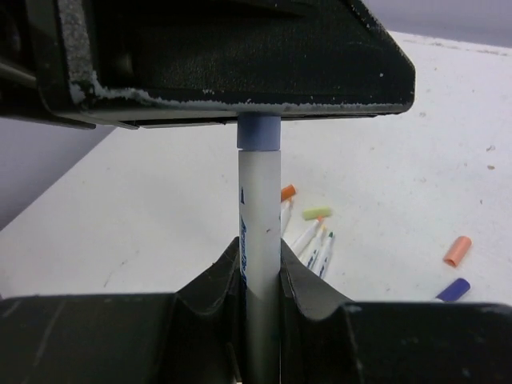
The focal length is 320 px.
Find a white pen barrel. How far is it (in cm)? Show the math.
Location: (258, 191)
Edge pixels: (241, 266), (279, 266)
Apparent size = 279 - 241 = 38 px
Real size ~ 1.2 cm
Distance = focal length * real size / apparent size = 320 * 1.2 / 38 = 10.1 cm
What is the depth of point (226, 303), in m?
0.075
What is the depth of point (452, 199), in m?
0.335
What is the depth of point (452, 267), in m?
0.298
